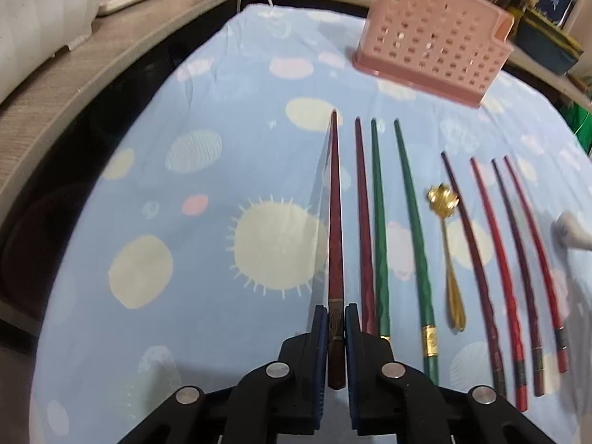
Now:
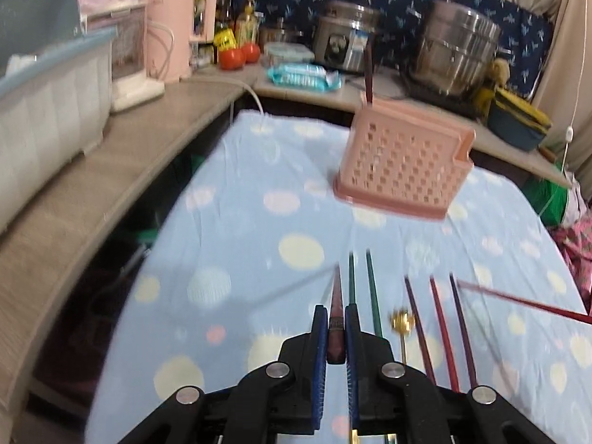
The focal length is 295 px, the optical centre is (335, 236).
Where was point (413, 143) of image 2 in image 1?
[447, 11]
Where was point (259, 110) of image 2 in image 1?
[268, 3]
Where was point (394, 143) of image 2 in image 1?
[424, 9]
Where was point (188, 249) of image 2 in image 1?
[174, 115]
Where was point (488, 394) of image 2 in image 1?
on the gripper
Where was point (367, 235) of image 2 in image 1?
[394, 104]
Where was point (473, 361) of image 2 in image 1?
[525, 262]
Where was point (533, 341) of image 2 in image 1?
[582, 257]
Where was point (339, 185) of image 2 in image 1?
[359, 57]
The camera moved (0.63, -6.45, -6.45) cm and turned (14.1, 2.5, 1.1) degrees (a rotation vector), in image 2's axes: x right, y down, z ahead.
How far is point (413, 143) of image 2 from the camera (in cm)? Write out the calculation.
In image 1: (447, 11)
Lens distortion: too large to triangulate
Depth: about 35.7 cm
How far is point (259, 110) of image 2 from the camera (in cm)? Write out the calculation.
In image 1: (268, 3)
Lens distortion: too large to triangulate
Depth: about 60.0 cm
